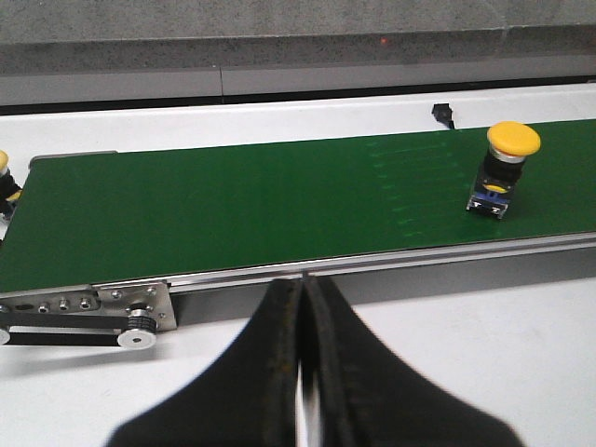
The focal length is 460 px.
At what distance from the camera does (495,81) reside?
2.186 ft

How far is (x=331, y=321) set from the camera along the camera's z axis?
9.2cm

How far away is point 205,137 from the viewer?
1.867 feet

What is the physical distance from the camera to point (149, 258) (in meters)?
0.35

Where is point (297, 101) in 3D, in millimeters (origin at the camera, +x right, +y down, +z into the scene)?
(-2, -141, 634)

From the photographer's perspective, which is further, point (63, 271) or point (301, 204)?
point (301, 204)

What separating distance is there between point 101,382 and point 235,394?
339 millimetres

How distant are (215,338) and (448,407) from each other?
0.34m

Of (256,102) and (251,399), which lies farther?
(256,102)

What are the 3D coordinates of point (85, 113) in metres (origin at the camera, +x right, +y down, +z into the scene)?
(-0.277, -0.116, 0.597)

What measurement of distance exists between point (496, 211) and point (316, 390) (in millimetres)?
338

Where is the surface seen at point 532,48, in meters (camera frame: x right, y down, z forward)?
(0.316, -0.208, 0.623)

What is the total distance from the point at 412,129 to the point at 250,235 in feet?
1.03

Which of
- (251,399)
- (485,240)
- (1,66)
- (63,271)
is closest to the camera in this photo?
(251,399)

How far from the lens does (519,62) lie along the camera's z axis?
643mm

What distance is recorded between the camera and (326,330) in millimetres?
89

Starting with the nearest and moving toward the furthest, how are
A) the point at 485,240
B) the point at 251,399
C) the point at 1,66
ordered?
the point at 251,399 < the point at 485,240 < the point at 1,66

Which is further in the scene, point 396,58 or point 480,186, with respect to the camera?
point 396,58

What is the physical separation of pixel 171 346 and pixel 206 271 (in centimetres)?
8.0

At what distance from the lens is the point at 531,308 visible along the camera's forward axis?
1.342 feet

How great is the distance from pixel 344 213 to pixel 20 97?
45.9 cm

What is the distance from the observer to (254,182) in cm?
41.4

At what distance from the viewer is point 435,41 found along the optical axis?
593mm
